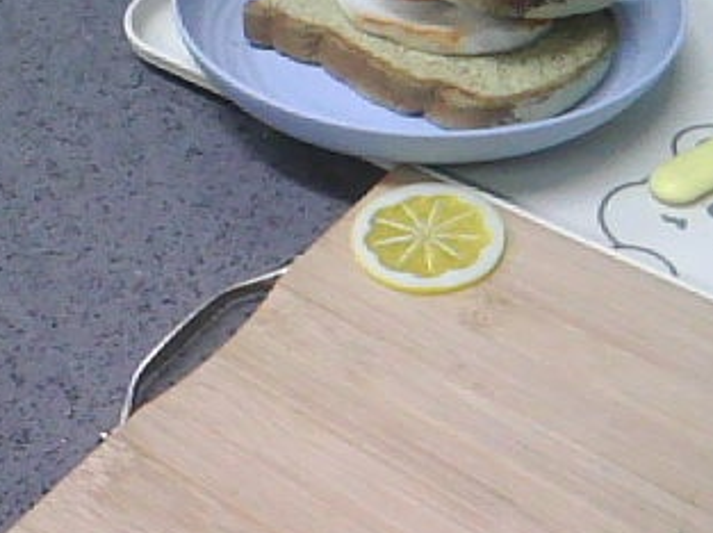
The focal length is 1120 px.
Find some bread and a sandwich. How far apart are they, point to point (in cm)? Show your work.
Bread: pixel (536, 80), depth ≈ 45.9 cm
Sandwich: pixel (465, 17), depth ≈ 46.6 cm
Offset in the image plane ≈ 4.0 cm
Depth offset = 46.6 - 45.9 = 0.7 cm
Total distance = √(offset in the image plane² + depth offset²) = √(4.0² + 0.7²) = 4.1 cm
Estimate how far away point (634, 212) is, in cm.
45.4
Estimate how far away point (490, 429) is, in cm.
37.5
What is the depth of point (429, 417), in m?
0.380
